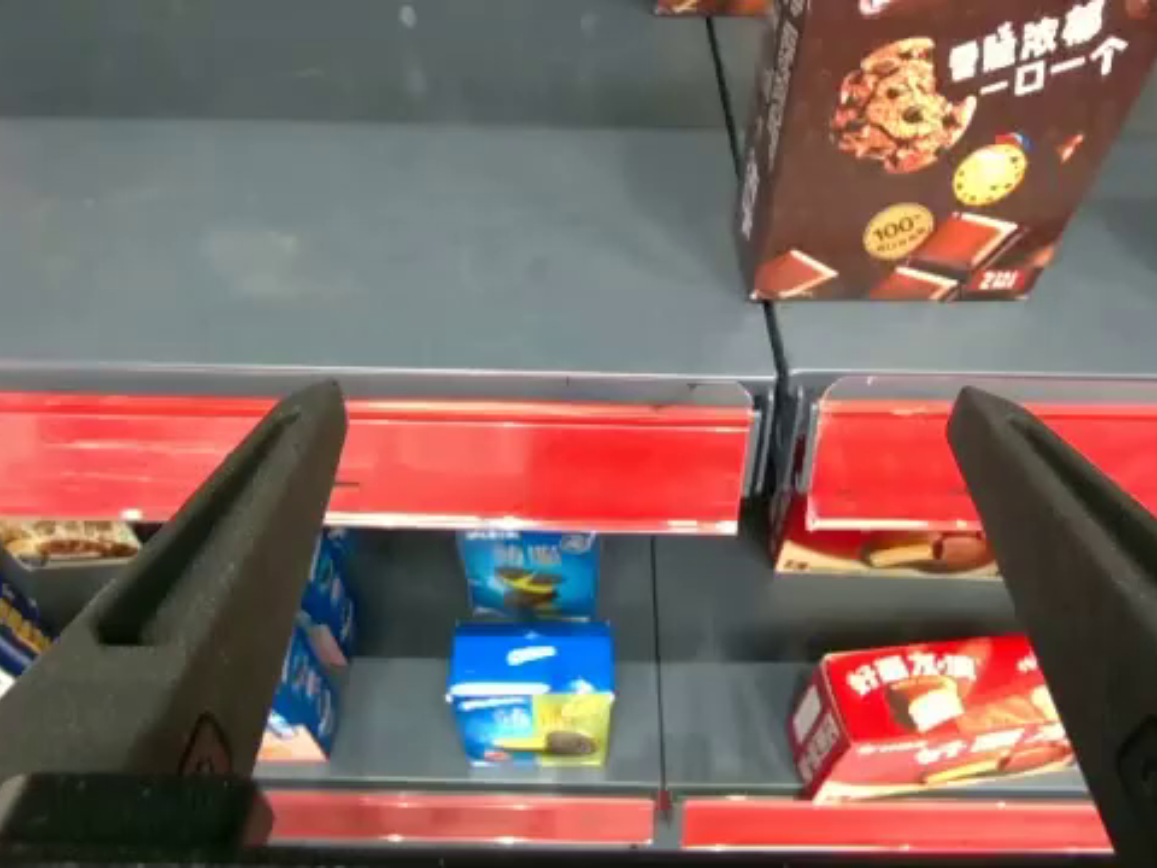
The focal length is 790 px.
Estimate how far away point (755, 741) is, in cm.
57.1
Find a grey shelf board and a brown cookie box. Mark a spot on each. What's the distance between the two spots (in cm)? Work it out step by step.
Grey shelf board: pixel (394, 189), depth ≈ 29.2 cm
Brown cookie box: pixel (941, 104), depth ≈ 19.9 cm
Offset in the image plane ≈ 16.2 cm
Depth offset = 29.2 − 19.9 = 9.3 cm
Straight-line distance = √(offset in the image plane² + depth offset²) = √(16.2² + 9.3²) = 18.7 cm
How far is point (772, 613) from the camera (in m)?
0.63
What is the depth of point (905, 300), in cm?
24.8
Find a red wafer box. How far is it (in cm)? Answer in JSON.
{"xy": [924, 714], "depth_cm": 46.5}
